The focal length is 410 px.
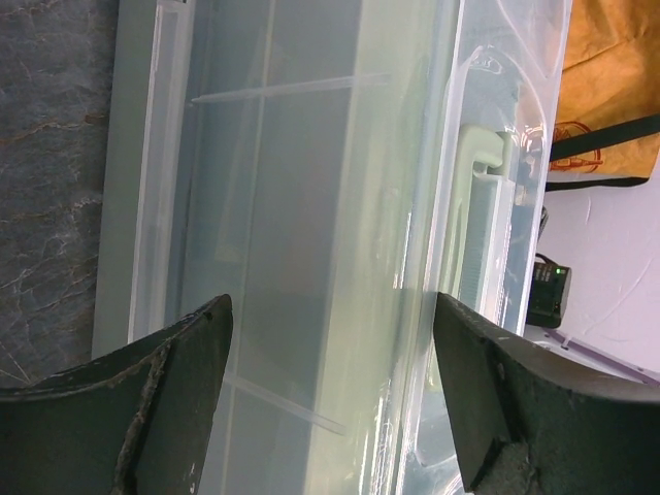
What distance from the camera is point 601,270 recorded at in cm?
79.6

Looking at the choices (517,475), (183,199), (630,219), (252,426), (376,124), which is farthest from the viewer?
(630,219)

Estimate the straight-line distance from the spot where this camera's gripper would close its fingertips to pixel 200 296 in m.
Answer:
0.066

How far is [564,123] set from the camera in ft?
2.214

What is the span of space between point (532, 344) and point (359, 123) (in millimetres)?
80

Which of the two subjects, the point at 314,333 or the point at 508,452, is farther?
the point at 314,333

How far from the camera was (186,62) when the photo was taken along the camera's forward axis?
0.653ft

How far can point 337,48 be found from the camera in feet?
0.433

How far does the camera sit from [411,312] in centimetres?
13.3

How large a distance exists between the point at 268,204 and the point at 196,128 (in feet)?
0.227

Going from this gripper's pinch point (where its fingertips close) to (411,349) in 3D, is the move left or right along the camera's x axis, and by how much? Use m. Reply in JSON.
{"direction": "right", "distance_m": 0.027}

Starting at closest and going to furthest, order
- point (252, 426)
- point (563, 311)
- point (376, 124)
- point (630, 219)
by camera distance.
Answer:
point (376, 124) → point (252, 426) → point (563, 311) → point (630, 219)

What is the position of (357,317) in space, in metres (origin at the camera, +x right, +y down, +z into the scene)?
(0.007, 0.022, 0.129)

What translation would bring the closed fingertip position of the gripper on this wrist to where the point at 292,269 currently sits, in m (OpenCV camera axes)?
(-0.013, -0.012, -0.008)

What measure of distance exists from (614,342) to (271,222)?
2.960ft

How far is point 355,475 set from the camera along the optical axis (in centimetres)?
13.1

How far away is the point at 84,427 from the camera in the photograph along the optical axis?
0.202 ft

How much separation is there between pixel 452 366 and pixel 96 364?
9.4 cm

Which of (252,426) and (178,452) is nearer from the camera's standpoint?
(178,452)

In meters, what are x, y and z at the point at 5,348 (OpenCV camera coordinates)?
(-0.185, 0.056, 0.223)

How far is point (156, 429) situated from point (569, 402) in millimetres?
80

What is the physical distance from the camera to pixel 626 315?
2.578ft

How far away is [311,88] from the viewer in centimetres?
13.9

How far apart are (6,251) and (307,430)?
199 millimetres

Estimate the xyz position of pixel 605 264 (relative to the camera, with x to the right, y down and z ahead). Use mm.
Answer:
(533, 32, 791)

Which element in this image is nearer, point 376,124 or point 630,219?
point 376,124

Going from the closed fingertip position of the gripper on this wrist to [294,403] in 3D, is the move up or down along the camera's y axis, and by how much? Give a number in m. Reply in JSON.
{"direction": "down", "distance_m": 0.033}
